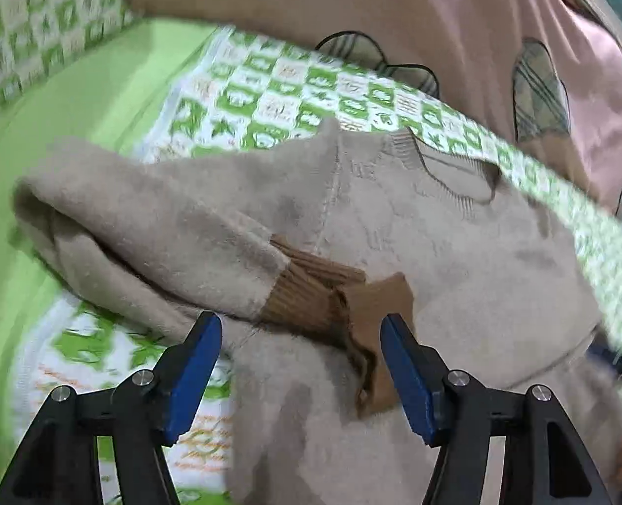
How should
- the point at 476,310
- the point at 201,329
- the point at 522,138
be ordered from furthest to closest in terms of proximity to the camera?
1. the point at 522,138
2. the point at 476,310
3. the point at 201,329

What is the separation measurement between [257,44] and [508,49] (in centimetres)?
38.6

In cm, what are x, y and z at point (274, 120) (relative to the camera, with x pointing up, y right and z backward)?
(12.8, -3.5, -27.6)

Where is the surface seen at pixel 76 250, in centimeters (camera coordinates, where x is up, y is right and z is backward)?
(-0.1, -12.5, -12.8)

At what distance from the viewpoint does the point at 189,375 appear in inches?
3.14

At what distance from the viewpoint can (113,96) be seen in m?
0.231

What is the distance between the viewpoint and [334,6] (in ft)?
1.014

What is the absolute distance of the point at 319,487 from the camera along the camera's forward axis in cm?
13.0

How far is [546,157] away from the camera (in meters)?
0.467

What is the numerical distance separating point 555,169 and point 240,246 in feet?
2.196

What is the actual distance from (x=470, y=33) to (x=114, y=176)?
1.549ft

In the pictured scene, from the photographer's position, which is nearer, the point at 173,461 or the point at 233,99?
the point at 173,461

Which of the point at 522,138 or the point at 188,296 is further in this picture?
the point at 522,138

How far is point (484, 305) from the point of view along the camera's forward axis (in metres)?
0.239

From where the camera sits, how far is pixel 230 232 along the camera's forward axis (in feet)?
0.547

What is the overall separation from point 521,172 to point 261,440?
54.3cm

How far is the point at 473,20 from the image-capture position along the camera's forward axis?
29.5 cm

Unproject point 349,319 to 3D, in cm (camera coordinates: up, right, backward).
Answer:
(-3.7, 2.2, -16.7)

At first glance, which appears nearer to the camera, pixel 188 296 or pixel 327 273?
pixel 188 296

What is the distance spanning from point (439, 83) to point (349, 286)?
395 mm

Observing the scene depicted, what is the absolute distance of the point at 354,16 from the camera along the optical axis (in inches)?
12.55

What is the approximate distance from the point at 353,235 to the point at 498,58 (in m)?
0.406

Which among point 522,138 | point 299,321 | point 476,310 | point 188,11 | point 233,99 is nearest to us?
point 299,321
